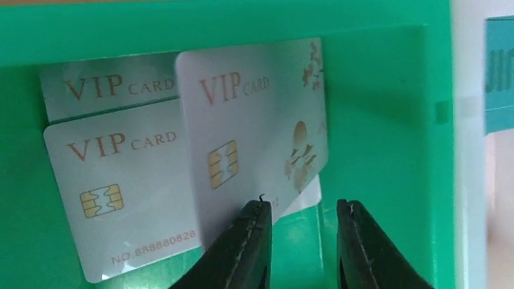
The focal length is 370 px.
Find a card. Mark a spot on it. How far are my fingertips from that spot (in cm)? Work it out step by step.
Where the fingertips would meet: at (304, 221), depth ≈ 9.5 cm
Card: at (119, 162), depth ≈ 11.9 cm
Ahead = object depth − fingertip depth = 11.9 − 9.5 = 2.4 cm
Right of the fingertips ≈ -5.9 cm
Down from the fingertips ≈ -1.0 cm
Distance = √(ahead² + right² + down²) = √(2.4² + (-5.9)² + (-1.0)²) = 6.4 cm
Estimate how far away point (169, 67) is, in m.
0.122
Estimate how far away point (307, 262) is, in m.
0.183
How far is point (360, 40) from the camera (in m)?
0.128
